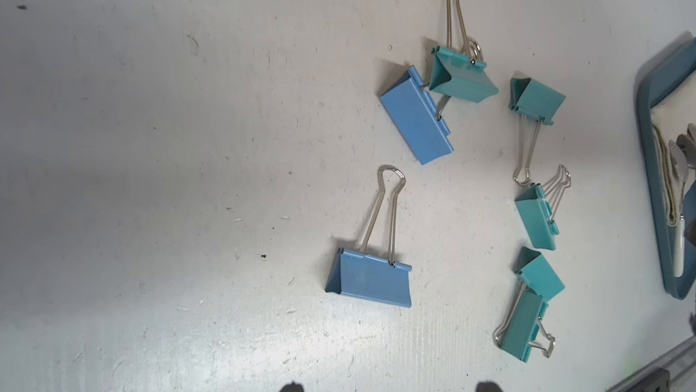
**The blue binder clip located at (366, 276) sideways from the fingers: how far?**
Left by 3mm.

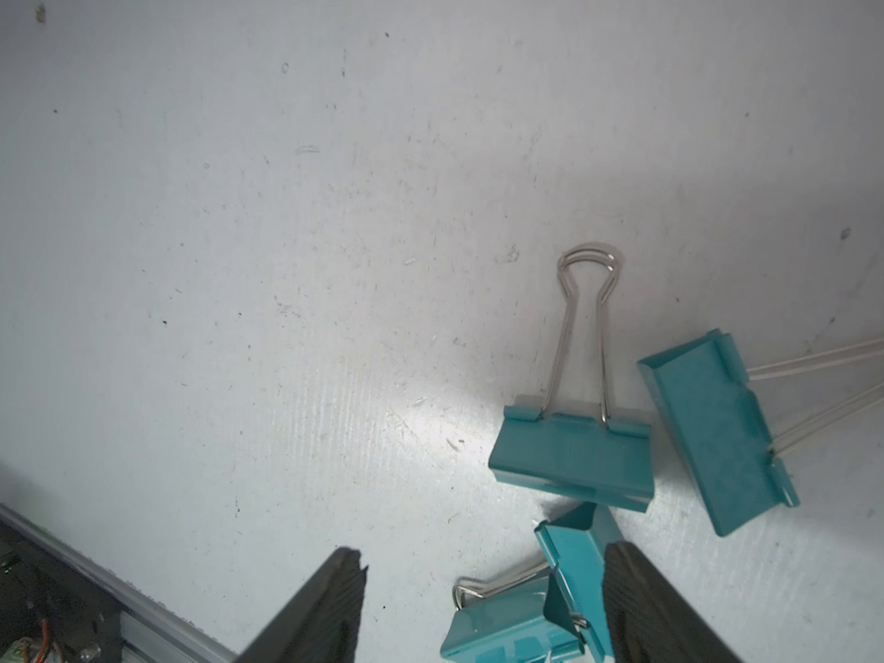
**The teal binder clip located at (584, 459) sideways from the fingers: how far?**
Right by 38mm.

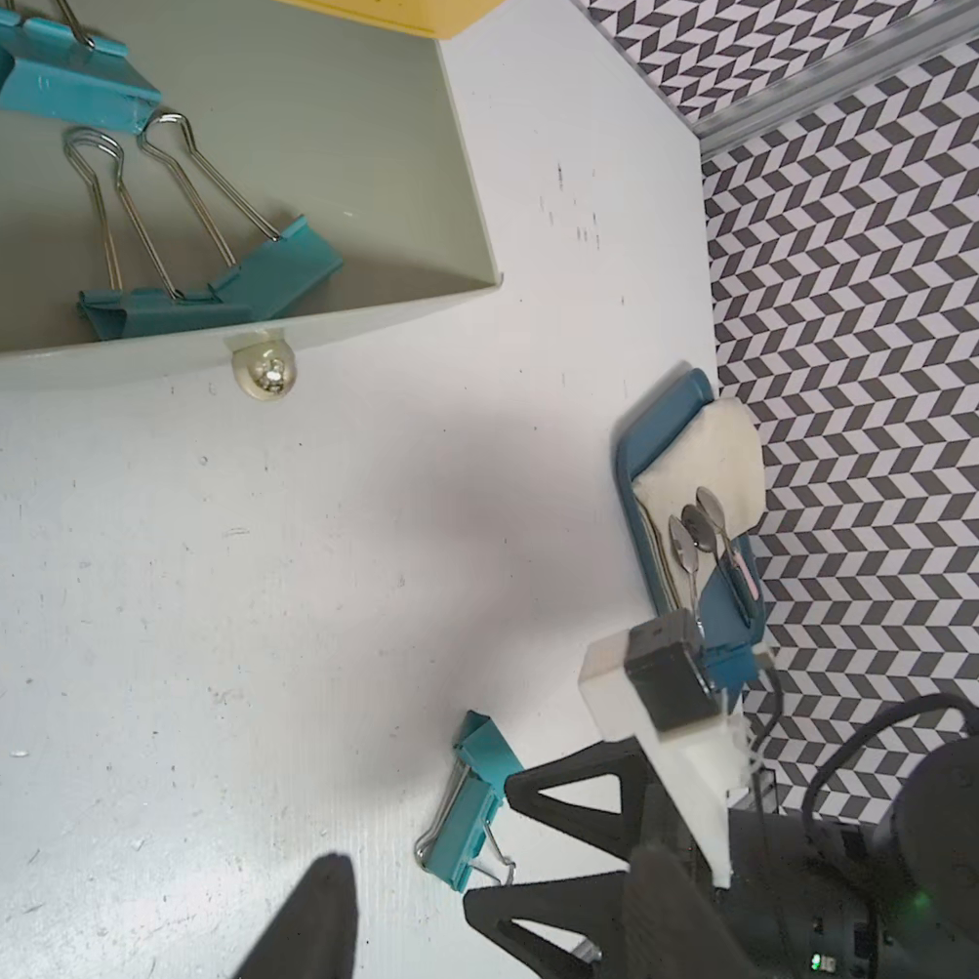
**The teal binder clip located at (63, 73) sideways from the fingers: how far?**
Left by 137mm.

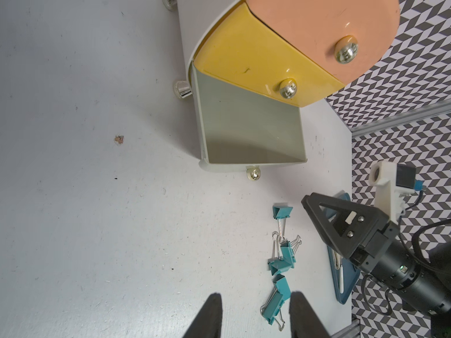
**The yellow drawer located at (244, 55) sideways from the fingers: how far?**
Left by 2mm.

